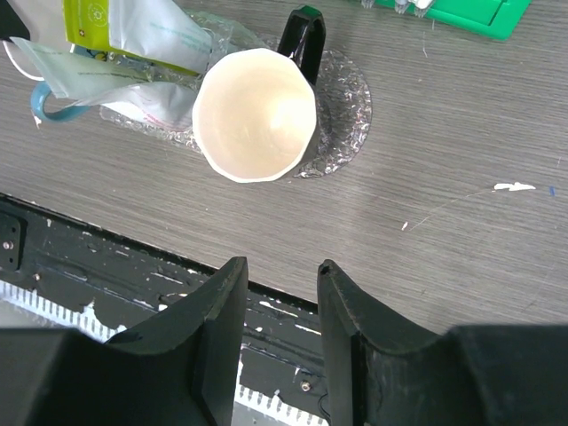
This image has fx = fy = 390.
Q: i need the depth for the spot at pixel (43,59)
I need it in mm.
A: about 234 mm
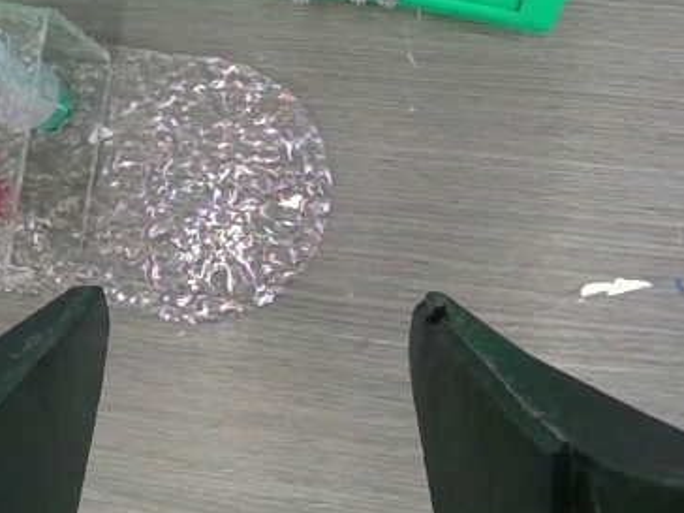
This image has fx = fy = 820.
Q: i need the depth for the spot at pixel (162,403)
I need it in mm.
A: about 361 mm
